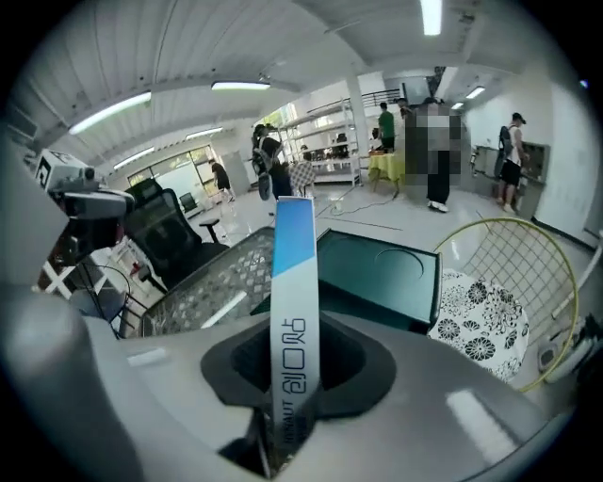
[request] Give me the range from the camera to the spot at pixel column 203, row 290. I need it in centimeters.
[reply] 38.0
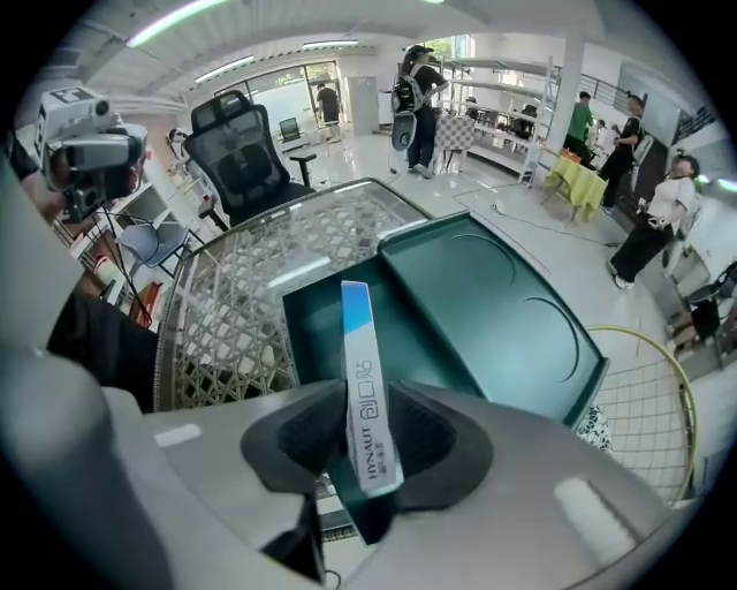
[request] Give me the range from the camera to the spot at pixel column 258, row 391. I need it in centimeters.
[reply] 18.6
